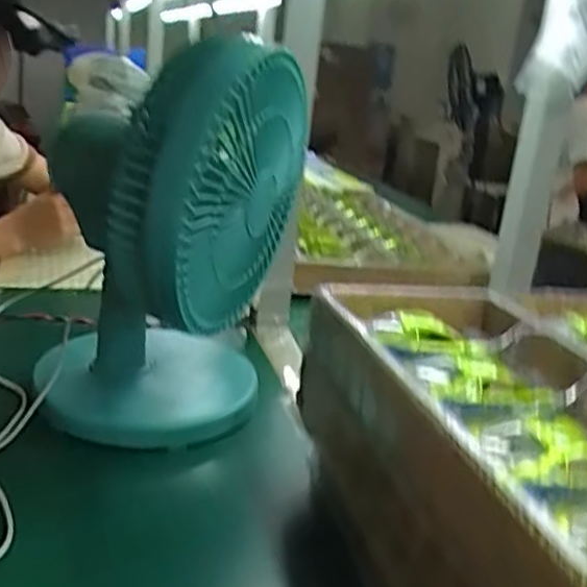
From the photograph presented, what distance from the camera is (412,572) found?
34.7 cm

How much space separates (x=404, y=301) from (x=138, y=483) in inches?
9.75

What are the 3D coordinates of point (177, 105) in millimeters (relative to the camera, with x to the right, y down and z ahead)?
(-80, -129, 483)

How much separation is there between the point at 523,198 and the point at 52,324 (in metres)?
0.612

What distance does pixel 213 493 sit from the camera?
56.9 centimetres

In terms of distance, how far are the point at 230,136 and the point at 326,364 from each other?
0.575 ft

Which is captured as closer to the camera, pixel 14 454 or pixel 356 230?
pixel 14 454

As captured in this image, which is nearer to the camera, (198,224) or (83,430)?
(198,224)

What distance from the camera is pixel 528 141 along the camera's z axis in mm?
914

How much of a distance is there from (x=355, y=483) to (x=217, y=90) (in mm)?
278

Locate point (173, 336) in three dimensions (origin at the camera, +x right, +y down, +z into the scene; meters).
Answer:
(-0.122, 0.044, 0.714)

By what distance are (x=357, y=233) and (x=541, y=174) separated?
321mm

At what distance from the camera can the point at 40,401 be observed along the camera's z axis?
561 millimetres

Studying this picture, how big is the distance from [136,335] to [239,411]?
0.380 feet

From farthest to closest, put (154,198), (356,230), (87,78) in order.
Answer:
(87,78)
(356,230)
(154,198)

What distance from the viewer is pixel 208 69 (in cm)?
48.5

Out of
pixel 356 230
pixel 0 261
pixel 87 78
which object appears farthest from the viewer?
pixel 87 78

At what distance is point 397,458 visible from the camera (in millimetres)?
371

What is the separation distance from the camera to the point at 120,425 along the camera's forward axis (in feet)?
1.780

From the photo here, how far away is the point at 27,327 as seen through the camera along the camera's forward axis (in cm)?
72.4

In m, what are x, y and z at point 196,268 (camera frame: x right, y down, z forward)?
(-0.069, -0.018, 0.499)

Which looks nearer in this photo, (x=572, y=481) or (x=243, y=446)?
(x=572, y=481)

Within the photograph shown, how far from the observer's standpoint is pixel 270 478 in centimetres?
60.4
